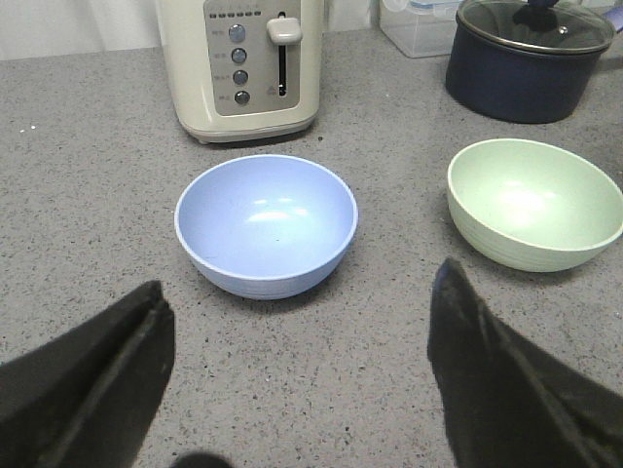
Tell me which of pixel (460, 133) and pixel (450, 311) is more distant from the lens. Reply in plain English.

Pixel (460, 133), by depth.

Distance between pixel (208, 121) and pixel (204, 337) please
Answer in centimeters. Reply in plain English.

approx 22.1 cm

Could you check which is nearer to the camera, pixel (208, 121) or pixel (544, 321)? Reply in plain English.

Pixel (544, 321) is nearer the lens.

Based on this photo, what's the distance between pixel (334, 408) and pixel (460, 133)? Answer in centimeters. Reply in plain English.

Looks like 34.6 cm.

